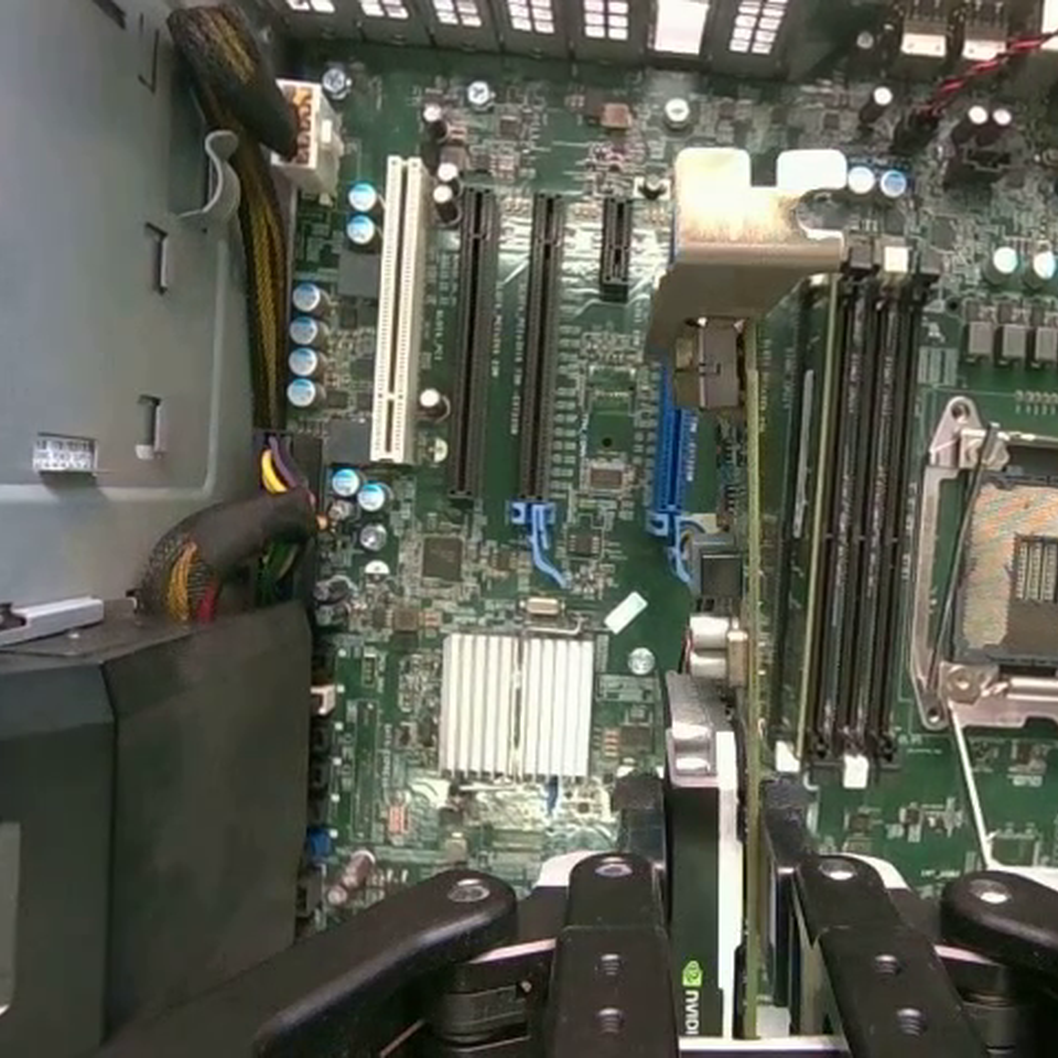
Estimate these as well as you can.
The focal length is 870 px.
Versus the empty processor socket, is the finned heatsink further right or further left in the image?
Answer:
left
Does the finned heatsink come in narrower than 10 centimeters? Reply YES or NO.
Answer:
YES
